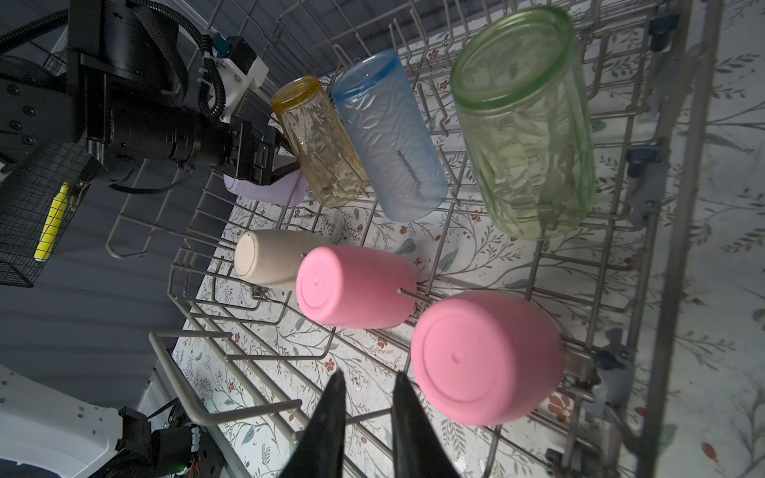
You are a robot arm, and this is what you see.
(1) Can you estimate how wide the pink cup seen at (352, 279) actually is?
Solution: I'd say 8.6 centimetres.
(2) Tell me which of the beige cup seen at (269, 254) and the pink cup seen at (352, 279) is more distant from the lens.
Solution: My answer is the beige cup.
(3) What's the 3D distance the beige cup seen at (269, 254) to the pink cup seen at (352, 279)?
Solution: It comes to 11.6 centimetres.
